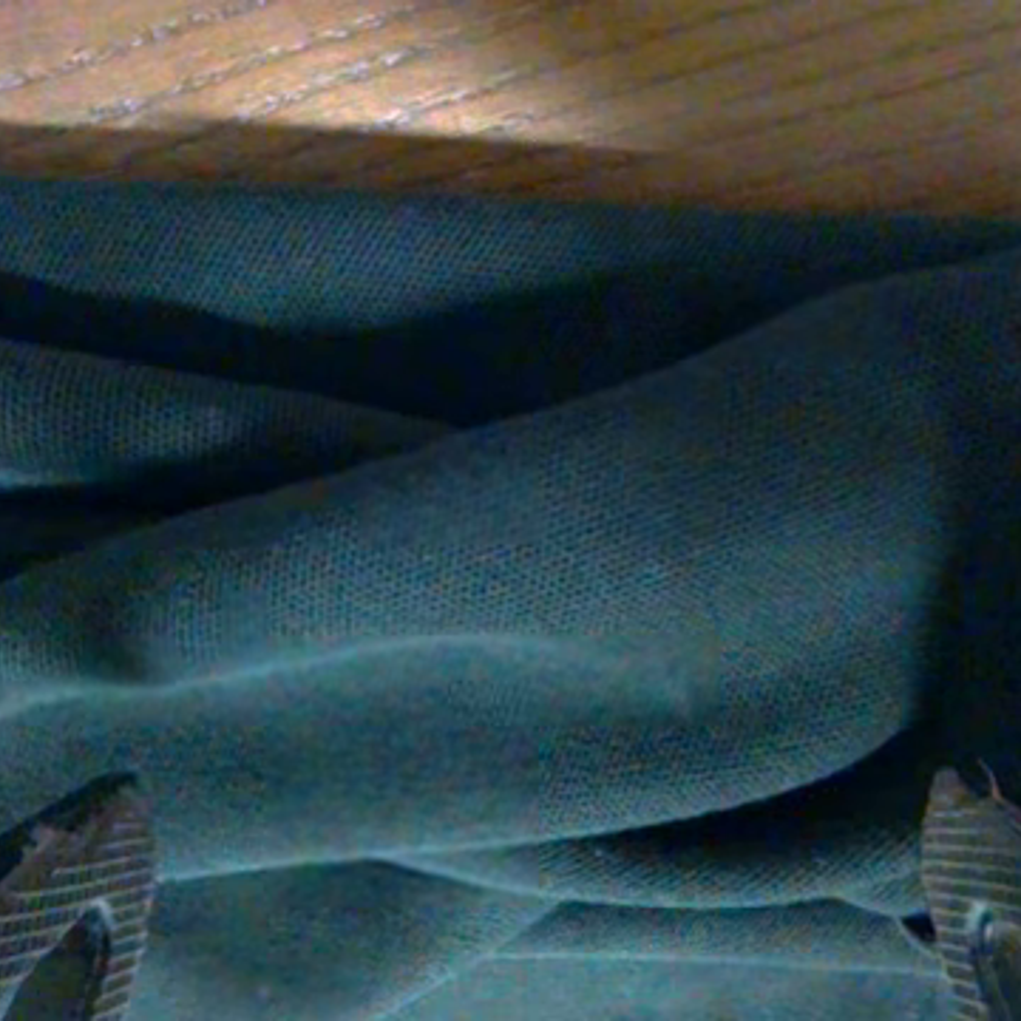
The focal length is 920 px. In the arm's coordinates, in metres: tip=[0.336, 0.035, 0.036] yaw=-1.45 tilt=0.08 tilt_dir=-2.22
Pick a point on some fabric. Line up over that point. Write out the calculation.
Fabric: pixel (517, 534)
Going straight down, the gripper lands at: (518, 683)
Gap right in the picture ≈ 0.000 m
Gap up in the picture ≈ 0.025 m
Picture right, in the arm's axes = (cos(yaw), sin(yaw)) = (cos(-1.45), sin(-1.45)) = (0.121, -0.993)
Picture up, in the arm's axes = (-sin(yaw), cos(yaw)) = (0.993, 0.121)
Move = gap right × picture right + gap up × picture up = 0.000 × (0.121, -0.993) + 0.025 × (0.993, 0.121) = (0.025, 0.003) m
New position = tip + move = (0.336, 0.035) + (0.025, 0.003) = (0.361, 0.038) m
Length of the move = √(0.025² + 0.003²) = 0.025 m
Lined up to begin with (within 0.02 m)? 0.025 ≥ 0.02, so no
